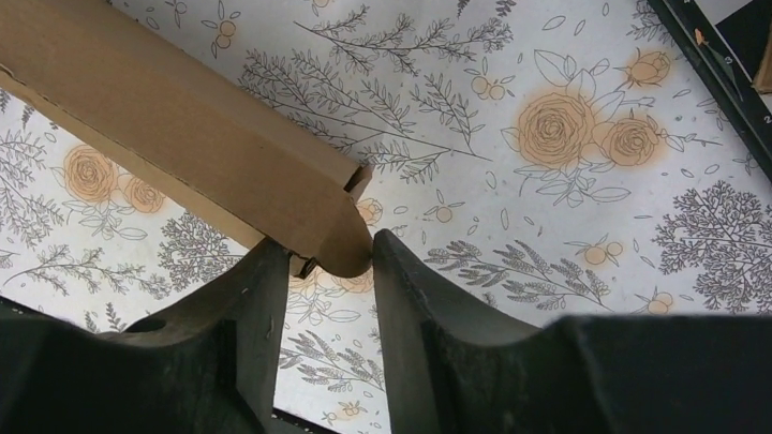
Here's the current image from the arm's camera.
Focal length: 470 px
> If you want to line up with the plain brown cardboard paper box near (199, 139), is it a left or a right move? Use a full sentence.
To grasp the plain brown cardboard paper box near (199, 139), the jaws have to slide left.
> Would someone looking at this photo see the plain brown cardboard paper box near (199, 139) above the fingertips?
Yes.
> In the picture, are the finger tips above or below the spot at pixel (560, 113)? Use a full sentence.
The finger tips appear below the spot at pixel (560, 113) in the picture.
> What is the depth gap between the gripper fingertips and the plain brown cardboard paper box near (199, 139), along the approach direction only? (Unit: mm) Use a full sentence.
The plain brown cardboard paper box near (199, 139) lies ahead of the gripper tips, along the gripper axis, by 23 mm.
